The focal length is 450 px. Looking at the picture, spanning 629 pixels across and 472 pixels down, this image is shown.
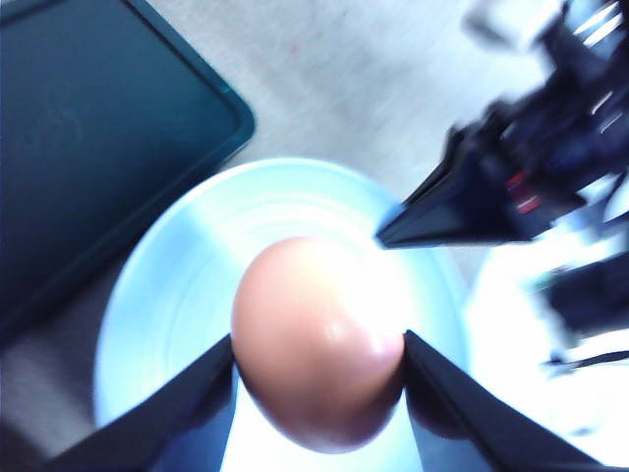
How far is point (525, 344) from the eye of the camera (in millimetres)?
392

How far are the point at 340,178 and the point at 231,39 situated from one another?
181mm

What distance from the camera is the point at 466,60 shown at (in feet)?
1.680

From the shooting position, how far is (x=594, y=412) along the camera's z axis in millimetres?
395

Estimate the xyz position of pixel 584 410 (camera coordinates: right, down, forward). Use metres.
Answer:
(0.224, 0.152, 0.390)

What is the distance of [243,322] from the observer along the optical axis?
110 millimetres

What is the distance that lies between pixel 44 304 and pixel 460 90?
1.415 feet

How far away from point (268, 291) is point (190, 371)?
0.081 ft

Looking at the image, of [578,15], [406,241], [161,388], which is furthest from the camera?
[406,241]

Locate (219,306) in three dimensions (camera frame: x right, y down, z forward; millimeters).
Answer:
(-64, 42, 265)

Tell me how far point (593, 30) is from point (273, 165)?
0.537ft

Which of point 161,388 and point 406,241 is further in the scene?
point 406,241

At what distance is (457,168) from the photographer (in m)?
0.233

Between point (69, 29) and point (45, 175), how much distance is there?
4.38 inches

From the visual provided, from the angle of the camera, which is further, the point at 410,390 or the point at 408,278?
the point at 408,278

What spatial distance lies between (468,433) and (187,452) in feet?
0.171

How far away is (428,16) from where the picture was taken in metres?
0.511

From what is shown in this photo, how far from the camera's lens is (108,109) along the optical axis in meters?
0.295

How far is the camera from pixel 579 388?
0.396m

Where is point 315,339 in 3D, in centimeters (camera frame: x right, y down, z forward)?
(-0.3, 2.4, 10.1)

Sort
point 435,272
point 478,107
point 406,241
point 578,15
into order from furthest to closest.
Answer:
point 478,107 > point 435,272 > point 406,241 > point 578,15

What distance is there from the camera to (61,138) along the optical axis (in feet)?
0.902

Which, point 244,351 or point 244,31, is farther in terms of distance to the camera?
point 244,31
